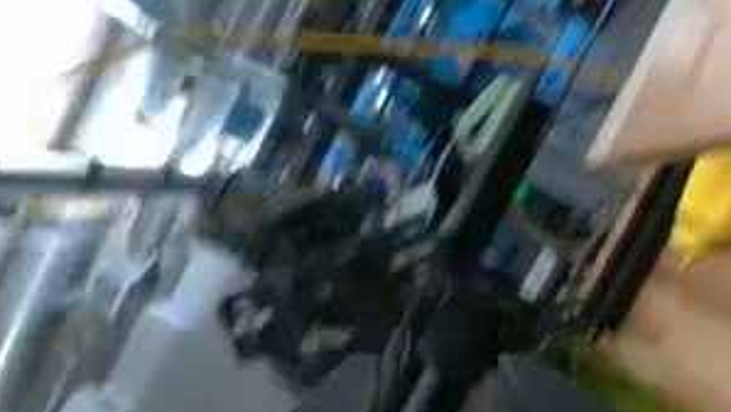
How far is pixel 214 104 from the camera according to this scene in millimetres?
4273

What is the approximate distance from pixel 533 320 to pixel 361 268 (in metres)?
0.256

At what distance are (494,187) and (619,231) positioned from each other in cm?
35.5

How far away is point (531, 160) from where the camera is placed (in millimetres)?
1184

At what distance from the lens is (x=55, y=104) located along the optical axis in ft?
12.976

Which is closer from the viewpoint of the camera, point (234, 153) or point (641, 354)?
point (641, 354)

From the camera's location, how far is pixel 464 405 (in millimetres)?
1189

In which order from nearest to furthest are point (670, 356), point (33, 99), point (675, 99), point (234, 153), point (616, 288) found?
point (675, 99) < point (670, 356) < point (616, 288) < point (33, 99) < point (234, 153)

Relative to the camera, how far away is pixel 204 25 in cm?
436.6

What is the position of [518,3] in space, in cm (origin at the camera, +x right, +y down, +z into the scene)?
(80.8, -106.2, 426.3)

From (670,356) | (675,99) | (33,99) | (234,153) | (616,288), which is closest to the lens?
(675,99)

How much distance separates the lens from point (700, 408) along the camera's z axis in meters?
0.520

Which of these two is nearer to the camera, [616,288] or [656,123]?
[656,123]

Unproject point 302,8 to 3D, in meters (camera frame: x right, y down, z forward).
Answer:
(-0.343, -1.076, 4.444)

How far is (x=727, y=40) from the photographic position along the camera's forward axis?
0.369 meters

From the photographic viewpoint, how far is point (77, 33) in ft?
12.860

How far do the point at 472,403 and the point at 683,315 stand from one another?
0.592 m

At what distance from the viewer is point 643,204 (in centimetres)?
79.9

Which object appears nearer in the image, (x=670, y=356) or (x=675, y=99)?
(x=675, y=99)

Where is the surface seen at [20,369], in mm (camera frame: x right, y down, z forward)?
(-1894, 899, 4346)

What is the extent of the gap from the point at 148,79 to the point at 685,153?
13.487 ft

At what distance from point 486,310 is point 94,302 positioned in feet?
13.236

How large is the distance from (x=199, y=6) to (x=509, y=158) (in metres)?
3.524
